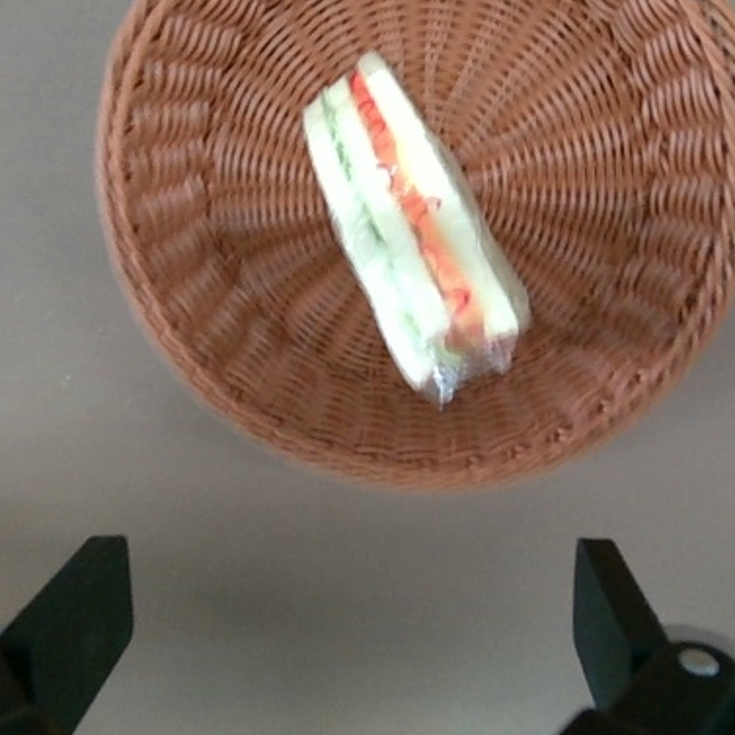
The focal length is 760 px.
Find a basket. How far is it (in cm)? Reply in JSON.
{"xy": [624, 63], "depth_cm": 35.7}
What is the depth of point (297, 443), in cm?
37.1
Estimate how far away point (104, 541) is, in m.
0.142
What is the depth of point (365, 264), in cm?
29.7
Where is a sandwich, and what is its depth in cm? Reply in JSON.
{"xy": [410, 229], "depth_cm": 29.4}
